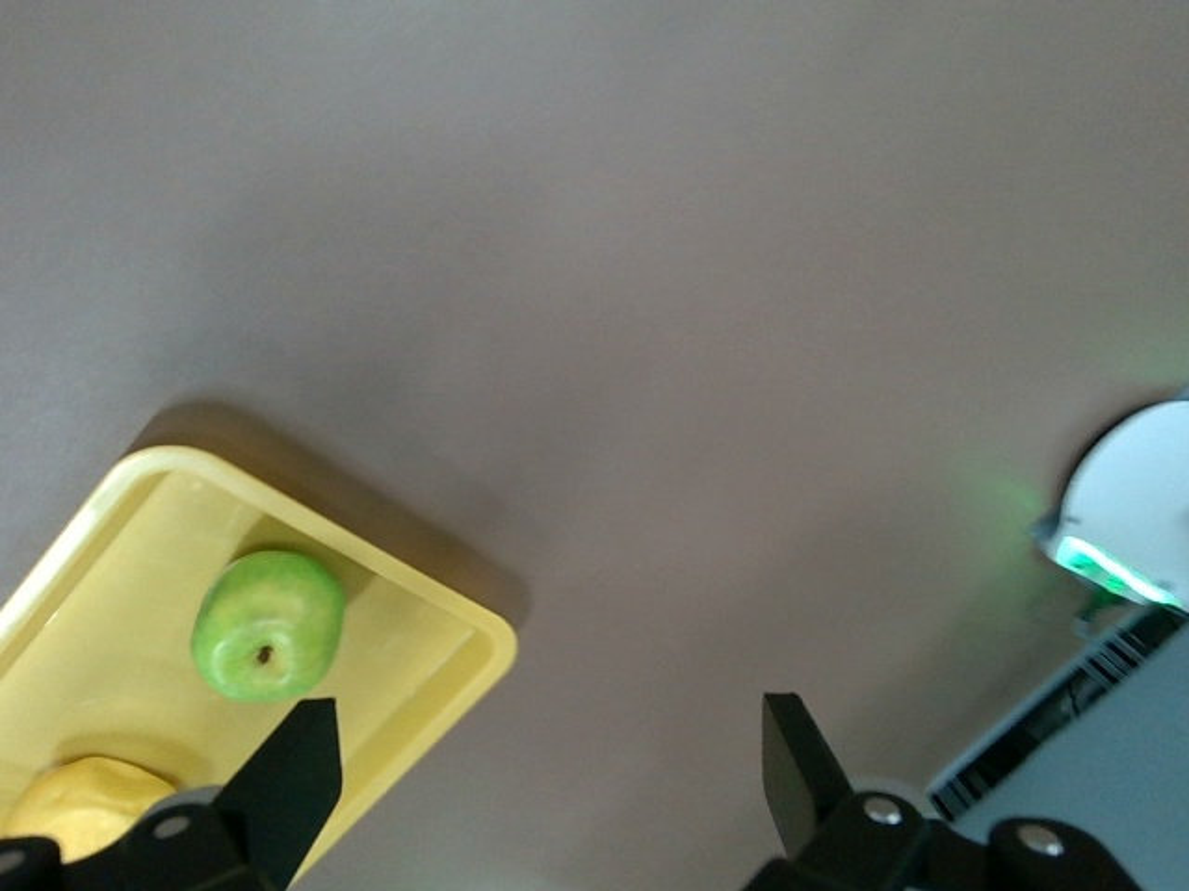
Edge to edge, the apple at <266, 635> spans 7.2 cm.
